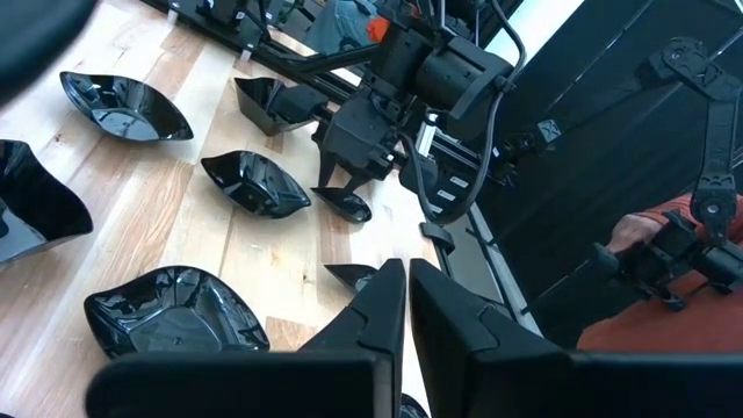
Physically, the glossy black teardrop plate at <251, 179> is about 8.5 cm in length.
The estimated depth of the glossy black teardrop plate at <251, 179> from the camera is 36.2 cm.
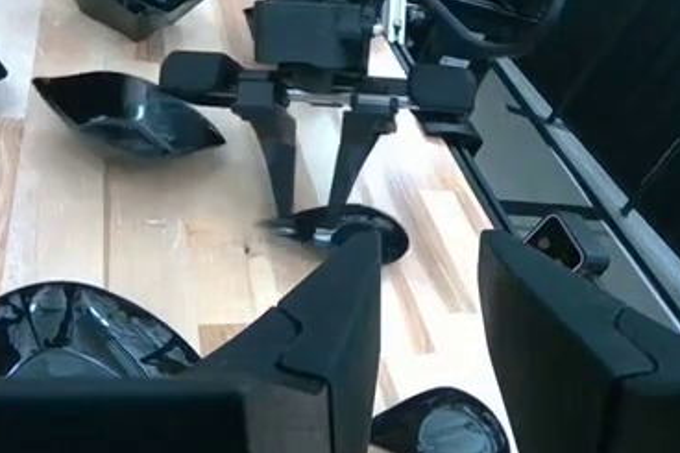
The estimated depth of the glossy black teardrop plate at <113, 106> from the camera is 35.8 cm.
